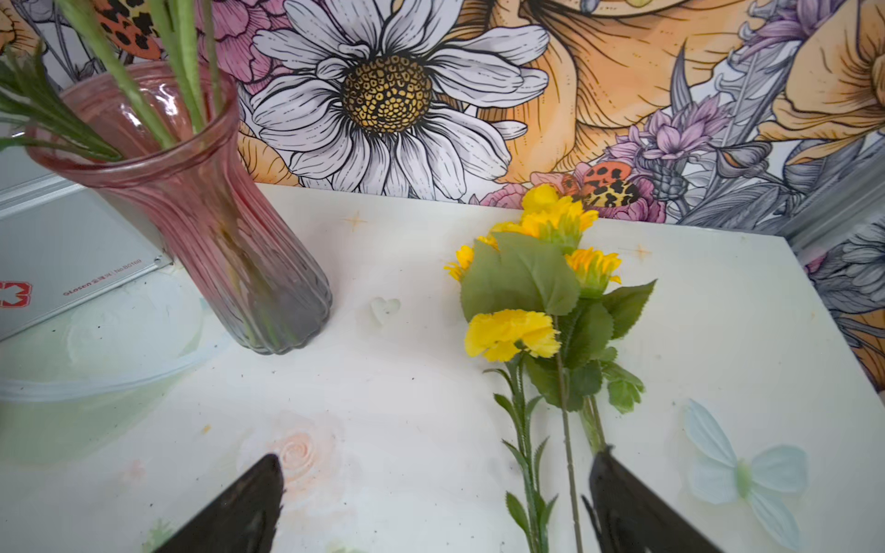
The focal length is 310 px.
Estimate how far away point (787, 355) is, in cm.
33.7
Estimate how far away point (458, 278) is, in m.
0.34
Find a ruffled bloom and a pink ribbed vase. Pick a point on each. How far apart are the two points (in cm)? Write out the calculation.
Ruffled bloom: at (505, 331), depth ≈ 24.0 cm
Pink ribbed vase: at (259, 279), depth ≈ 24.1 cm
Offset in the image plane ≈ 19.5 cm
Depth offset = 24.1 - 24.0 = 0.1 cm
Straight-line distance = √(offset in the image plane² + depth offset²) = √(19.5² + 0.1²) = 19.5 cm
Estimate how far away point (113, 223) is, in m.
0.32
